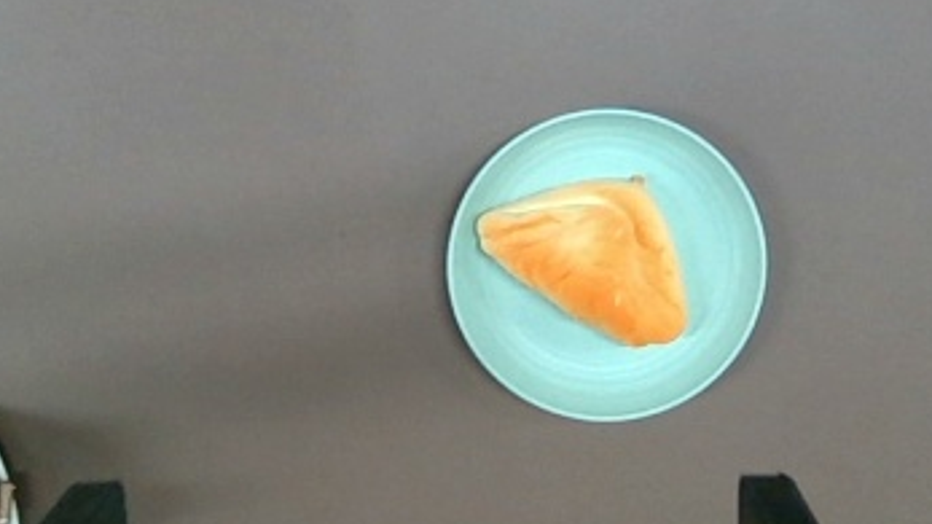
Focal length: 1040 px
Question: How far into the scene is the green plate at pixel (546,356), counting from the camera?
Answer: ~66.7 cm

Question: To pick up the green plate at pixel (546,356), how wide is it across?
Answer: ~19.9 cm

